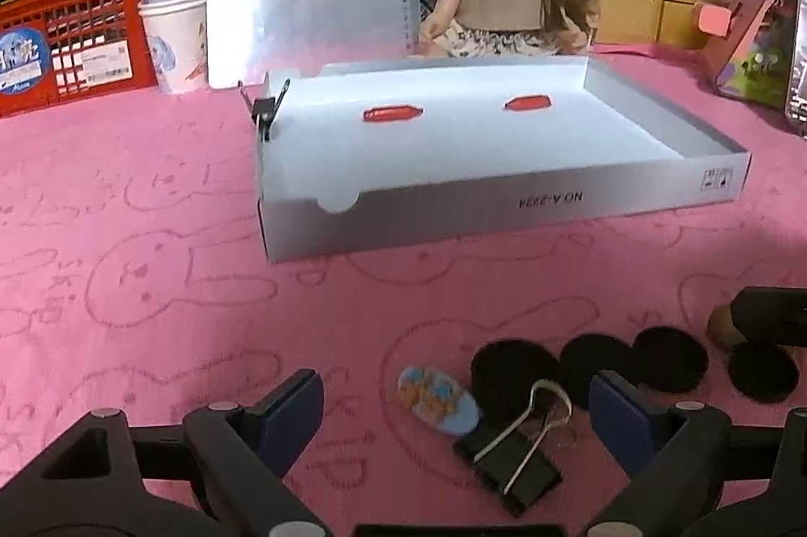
### To place the shallow grey box at 557,145 at the red crate at 89,11, which direction across the image would it travel, left or right?
Left.

### If the red crate at 89,11 stays put, which way does the small patterned oval charm at 432,394 go to reach it, right or left?
Left.

### is the shallow grey box at 557,145 down or up from the small patterned oval charm at 432,394 in the frame
Up.

### Where is the shallow grey box at 557,145 vertically in the frame compared to the black binder clip at 508,463, up or down?
Up.

